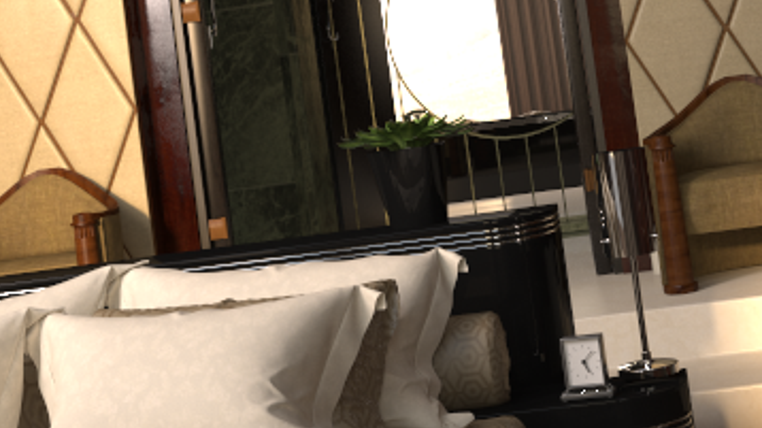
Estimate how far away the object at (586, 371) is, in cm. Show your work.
Opposite edges: (586, 334), (586, 399)
Physical size: about 10.8 cm
Apparent size = 399 - 334 = 65 px
Focal length: about 1890 px
Depth = focal length * physical size / apparent size = 1890 * 10.8 / 65 = 314.0 cm
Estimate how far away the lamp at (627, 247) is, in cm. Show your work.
Opposite edges: (621, 149), (649, 380)
Physical size: about 40.1 cm
Apparent size = sqrt((649 - 621)^2 + (380 - 149)^2) = 233 px
Depth = focal length * physical size / apparent size = 1890 * 40.1 / 233 = 325.3 cm
